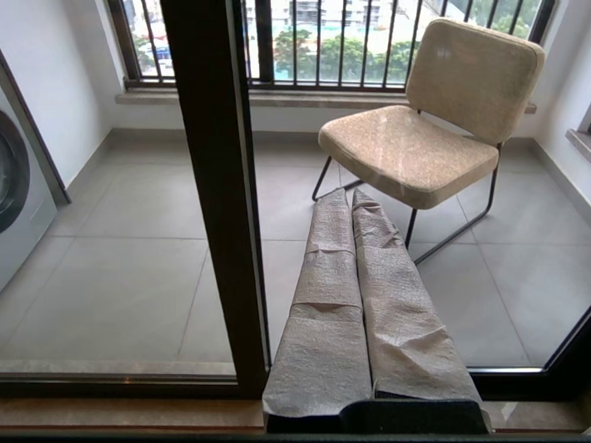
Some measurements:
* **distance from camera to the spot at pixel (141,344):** 1320 millimetres.
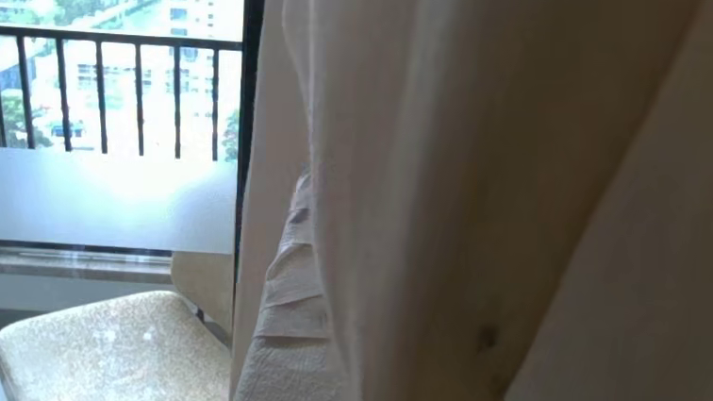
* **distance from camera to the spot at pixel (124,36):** 1774 millimetres.
